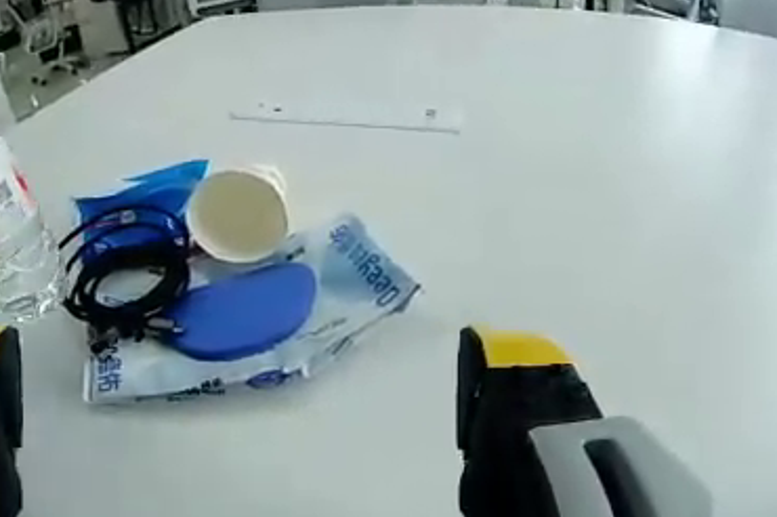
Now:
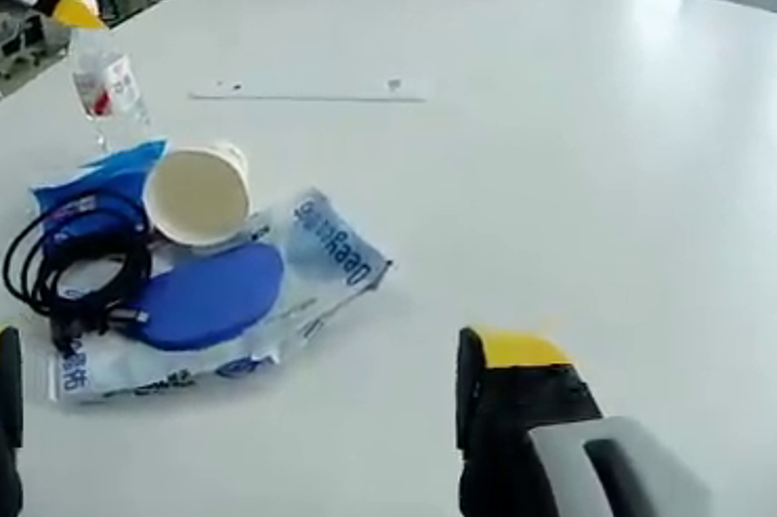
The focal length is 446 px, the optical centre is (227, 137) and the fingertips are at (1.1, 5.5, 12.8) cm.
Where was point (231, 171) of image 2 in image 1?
[273, 193]
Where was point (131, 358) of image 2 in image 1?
[165, 365]
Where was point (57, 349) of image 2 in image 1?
[93, 353]
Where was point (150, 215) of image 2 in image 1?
[191, 231]
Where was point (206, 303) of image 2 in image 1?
[241, 317]
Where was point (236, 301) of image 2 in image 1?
[270, 316]
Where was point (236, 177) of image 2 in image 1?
[277, 199]
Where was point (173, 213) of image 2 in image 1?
[214, 230]
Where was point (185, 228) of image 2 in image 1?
[225, 245]
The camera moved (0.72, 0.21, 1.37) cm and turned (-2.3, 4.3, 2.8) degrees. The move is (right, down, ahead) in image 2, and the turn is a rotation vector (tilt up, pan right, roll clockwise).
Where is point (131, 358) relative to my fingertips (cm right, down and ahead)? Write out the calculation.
Same point in image 1: (165, 365)
Lens distortion: too large to triangulate
Depth ≈ 25.6 cm
Right of the camera ≈ -6.2 cm
Down from the camera ≈ 14.2 cm
Offset = (right, down, depth) - fingertips = (-6.2, 14.2, 25.6) - (1.1, 5.5, 12.8) = (-7.3, 8.7, 12.8) cm
Is that point where the fingertips would close? no
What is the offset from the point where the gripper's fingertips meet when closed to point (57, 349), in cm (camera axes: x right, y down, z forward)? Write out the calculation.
Same point in image 1: (93, 353)
Lens distortion: too large to triangulate
Depth ≈ 27.2 cm
Right of the camera ≈ -12.0 cm
Down from the camera ≈ 15.0 cm
Offset = (right, down, depth) - fingertips = (-12.0, 15.0, 27.2) - (1.1, 5.5, 12.8) = (-13.1, 9.5, 14.4) cm
Is that point where the fingertips would close? no
